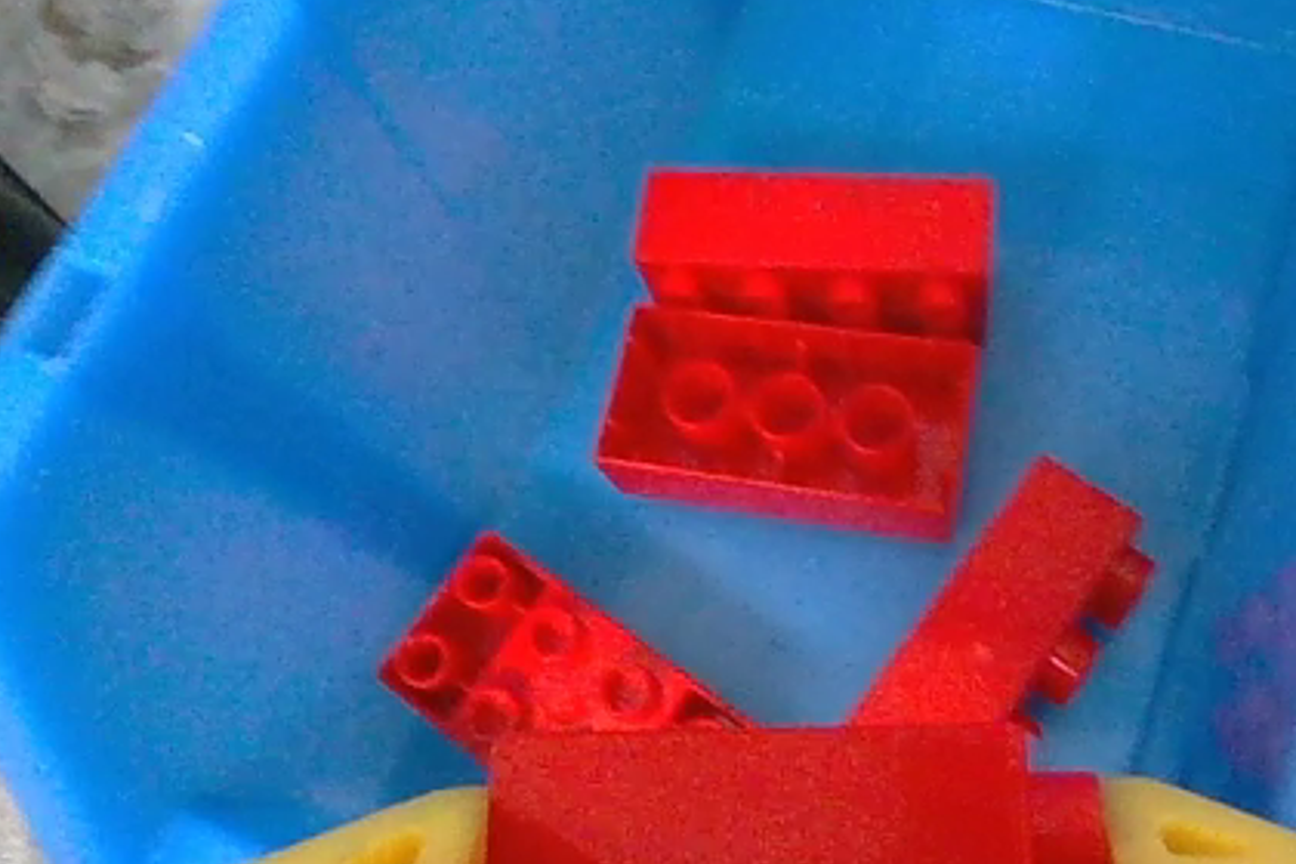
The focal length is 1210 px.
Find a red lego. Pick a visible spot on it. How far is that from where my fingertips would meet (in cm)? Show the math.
Where the fingertips would meet: pixel (789, 852), depth: about 9.3 cm
Red lego: pixel (803, 424), depth: about 21.6 cm
Forward = object depth - fingertip depth = 21.6 - 9.3 = 12.3 cm
Right of the fingertips: about 0.4 cm
Down from the fingertips: about -3.0 cm
Straight-line distance = sqrt(forward^2 + right^2 + down^2) = sqrt(12.3^2 + 0.4^2 + (-3.0)^2) = 12.7 cm
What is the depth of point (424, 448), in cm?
20.5
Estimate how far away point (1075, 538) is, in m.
0.187
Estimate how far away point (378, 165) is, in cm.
17.2
